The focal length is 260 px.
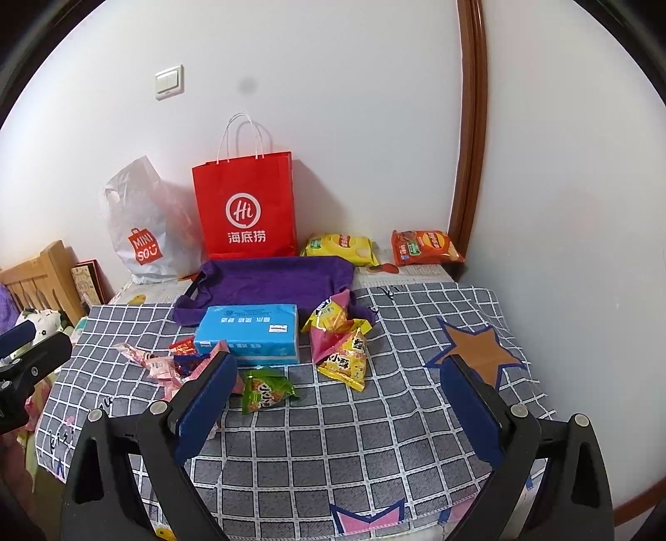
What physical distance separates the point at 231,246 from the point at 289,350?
0.350 metres

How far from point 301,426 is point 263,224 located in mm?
433

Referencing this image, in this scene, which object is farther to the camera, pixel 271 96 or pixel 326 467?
pixel 271 96

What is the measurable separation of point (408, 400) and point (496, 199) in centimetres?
52.2

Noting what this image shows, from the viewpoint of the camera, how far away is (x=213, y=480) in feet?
0.665

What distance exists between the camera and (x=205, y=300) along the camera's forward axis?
1.580 ft

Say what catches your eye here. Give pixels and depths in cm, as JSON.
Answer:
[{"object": "yellow chip bag", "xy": [341, 248], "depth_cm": 62.6}, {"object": "blue tissue box", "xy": [250, 331], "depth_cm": 34.6}, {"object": "purple towel", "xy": [271, 281], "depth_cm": 56.0}, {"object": "orange chip bag", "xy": [425, 248], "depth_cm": 64.8}, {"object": "small green packet", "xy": [267, 391], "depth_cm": 28.4}, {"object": "grey plastic bag", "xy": [142, 225], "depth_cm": 45.8}]

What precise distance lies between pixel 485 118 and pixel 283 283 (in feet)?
2.180

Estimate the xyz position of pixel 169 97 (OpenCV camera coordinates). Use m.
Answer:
(-0.437, -0.480, 0.419)

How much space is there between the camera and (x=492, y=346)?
1.265ft

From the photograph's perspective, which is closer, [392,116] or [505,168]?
[505,168]

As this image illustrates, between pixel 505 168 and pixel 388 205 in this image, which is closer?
pixel 505 168

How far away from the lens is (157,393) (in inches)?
11.41

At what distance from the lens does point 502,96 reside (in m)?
0.399

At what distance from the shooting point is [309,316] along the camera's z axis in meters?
0.427

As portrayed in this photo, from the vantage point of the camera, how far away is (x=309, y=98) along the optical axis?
1.615 feet

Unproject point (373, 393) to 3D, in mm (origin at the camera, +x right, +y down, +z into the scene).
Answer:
(47, 151, 326)

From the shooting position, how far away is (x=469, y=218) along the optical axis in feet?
2.132
